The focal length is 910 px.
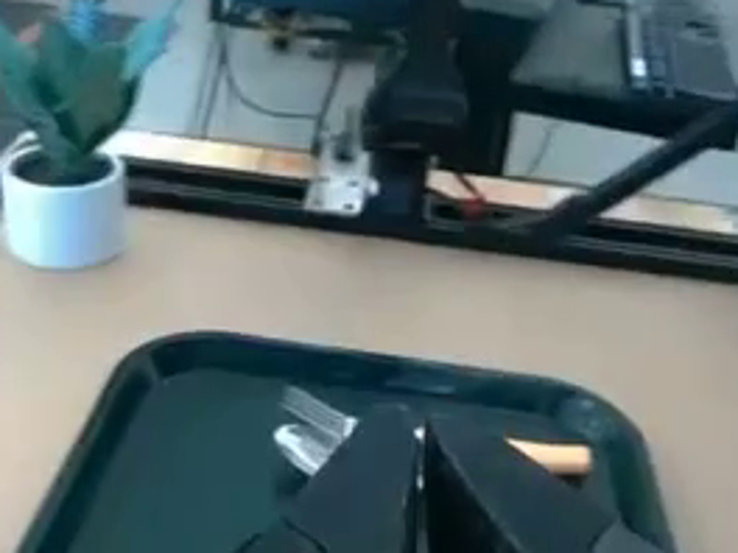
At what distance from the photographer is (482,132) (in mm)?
1185

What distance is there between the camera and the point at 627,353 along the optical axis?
2.379ft

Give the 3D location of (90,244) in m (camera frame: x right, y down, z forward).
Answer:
(-0.229, -0.026, 0.737)

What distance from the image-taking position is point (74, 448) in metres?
0.53

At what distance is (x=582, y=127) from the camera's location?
118.0 centimetres

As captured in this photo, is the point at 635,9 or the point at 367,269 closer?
the point at 367,269

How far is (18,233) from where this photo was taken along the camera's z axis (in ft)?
2.40

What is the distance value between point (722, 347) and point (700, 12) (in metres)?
0.81

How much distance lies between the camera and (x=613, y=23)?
1.34 meters

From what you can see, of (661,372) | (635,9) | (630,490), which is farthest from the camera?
(635,9)

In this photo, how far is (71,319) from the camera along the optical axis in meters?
0.68

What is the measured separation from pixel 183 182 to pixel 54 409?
343 millimetres

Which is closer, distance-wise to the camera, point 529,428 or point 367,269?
point 529,428

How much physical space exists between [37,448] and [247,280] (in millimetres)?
248

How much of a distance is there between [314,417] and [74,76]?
0.30 meters

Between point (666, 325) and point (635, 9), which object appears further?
point (635, 9)

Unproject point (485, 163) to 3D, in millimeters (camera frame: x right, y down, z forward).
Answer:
(151, -148, 1200)

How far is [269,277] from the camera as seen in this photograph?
0.76m

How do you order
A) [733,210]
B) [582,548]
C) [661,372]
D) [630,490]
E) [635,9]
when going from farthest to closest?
[635,9]
[733,210]
[661,372]
[630,490]
[582,548]

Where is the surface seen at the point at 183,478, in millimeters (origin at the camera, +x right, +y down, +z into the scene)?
(-113, 123, 544)

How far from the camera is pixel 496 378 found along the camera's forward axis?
0.64 m

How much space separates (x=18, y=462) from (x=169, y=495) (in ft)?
0.32
